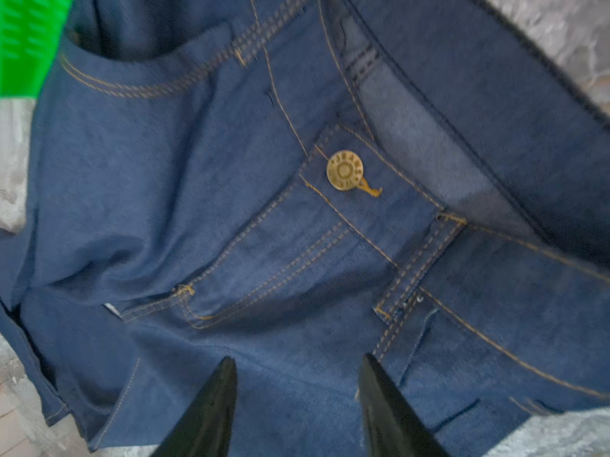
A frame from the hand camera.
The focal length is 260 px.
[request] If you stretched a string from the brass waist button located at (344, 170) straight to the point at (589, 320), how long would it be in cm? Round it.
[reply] 11 centimetres
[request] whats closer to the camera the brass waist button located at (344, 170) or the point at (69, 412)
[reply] The brass waist button located at (344, 170)
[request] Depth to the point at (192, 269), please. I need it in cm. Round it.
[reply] 22 centimetres
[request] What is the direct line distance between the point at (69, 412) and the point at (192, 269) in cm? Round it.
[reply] 42 centimetres
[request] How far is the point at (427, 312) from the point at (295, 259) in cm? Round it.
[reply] 9 centimetres
